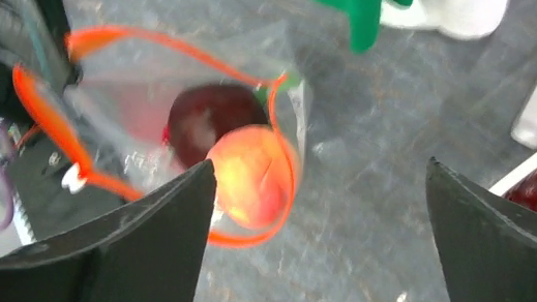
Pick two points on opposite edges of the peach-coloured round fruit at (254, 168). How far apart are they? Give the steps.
Actual size ≈ 6.8 cm
Opposite edges: (245, 126), (268, 227)
Apparent size = sqrt((268 - 245)^2 + (227 - 126)^2) = 104 px
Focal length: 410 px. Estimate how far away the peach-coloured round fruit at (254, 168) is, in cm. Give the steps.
Distance from the camera = focal length * actual size / apparent size = 410 * 6.8 / 104 = 26.8 cm
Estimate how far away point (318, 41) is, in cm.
48.7
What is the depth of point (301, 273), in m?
0.42
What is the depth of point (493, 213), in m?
0.10
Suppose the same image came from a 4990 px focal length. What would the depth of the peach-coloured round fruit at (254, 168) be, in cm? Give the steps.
Distance from the camera = focal length * actual size / apparent size = 4990 * 6.8 / 104 = 326.3 cm
